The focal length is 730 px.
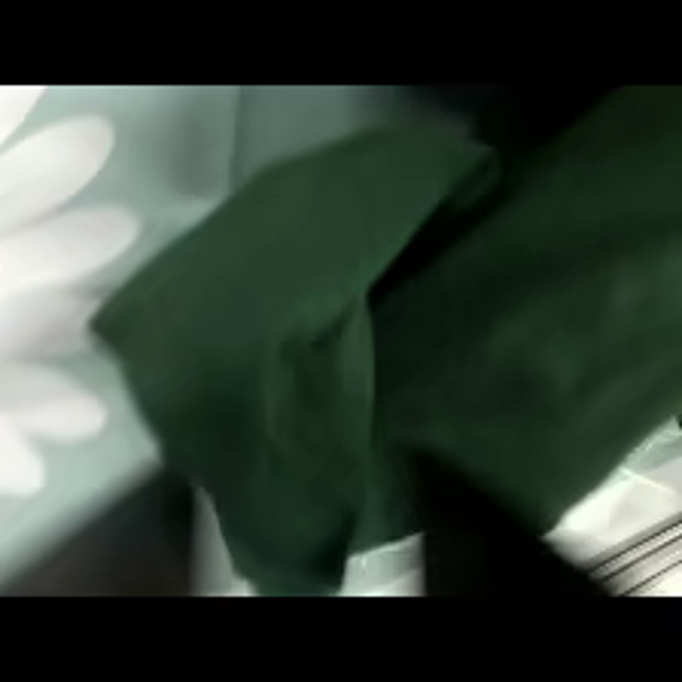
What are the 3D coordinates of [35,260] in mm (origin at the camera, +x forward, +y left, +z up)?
(149, 58, 19)

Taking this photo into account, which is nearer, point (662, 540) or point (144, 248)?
point (144, 248)

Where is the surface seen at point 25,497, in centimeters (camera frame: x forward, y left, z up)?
(17.1, 6.8, -3.4)

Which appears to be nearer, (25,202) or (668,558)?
(25,202)

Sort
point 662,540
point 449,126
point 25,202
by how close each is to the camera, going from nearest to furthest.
1. point 25,202
2. point 449,126
3. point 662,540

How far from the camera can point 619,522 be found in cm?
37.6

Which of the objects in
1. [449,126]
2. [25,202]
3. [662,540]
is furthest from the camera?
[662,540]

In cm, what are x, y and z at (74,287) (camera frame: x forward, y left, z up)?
(15.7, 5.2, 1.4)

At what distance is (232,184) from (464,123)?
6.9 cm

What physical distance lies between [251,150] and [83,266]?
0.045 m

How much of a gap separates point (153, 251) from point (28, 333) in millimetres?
32

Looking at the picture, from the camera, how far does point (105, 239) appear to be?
156 mm

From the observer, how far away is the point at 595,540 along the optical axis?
1.212 feet

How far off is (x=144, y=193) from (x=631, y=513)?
32.3 centimetres

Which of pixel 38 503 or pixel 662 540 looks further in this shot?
pixel 662 540

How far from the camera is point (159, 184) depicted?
0.518ft

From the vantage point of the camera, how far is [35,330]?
15.6 cm

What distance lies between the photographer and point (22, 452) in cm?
16.6

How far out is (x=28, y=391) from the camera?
16.1 cm

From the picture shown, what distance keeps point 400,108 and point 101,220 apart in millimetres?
79

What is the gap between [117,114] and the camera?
0.483 ft

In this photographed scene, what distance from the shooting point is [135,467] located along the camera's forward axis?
18.5 centimetres

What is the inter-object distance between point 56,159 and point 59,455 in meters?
0.069
